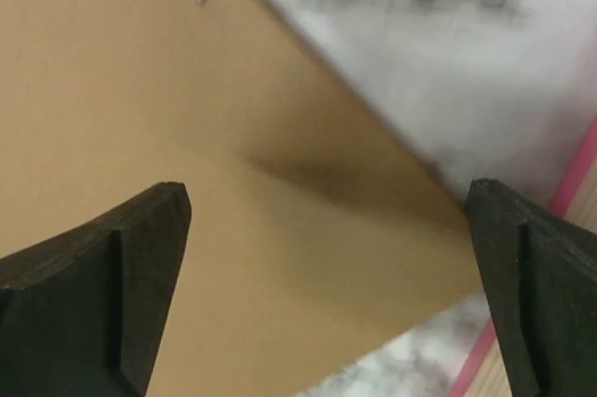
Tell me how far the end effector's fingertips are from the brown backing board at pixel (81, 84).

10.6 cm

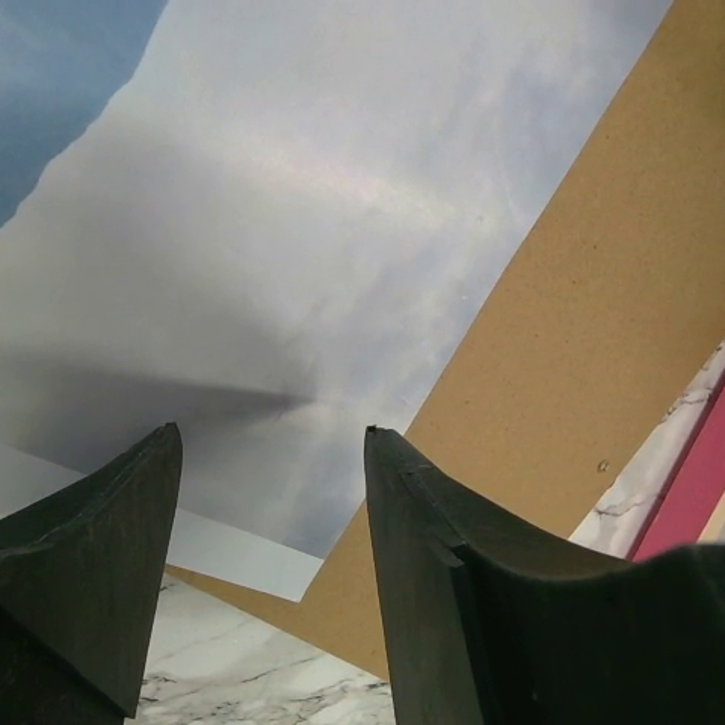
Tell me how far the end effector's fingertips are from the brown backing board at pixel (654, 242).

15.7 cm

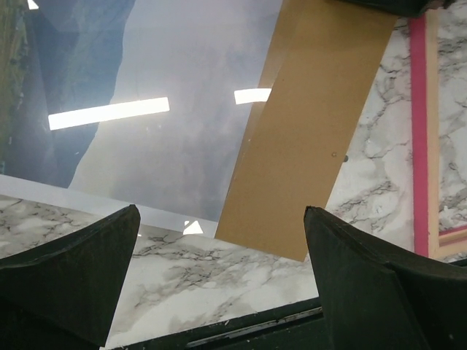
Tell me how far the end effector's fingertips are from the pink-and-wood rail at pixel (433, 243).

29.3 cm

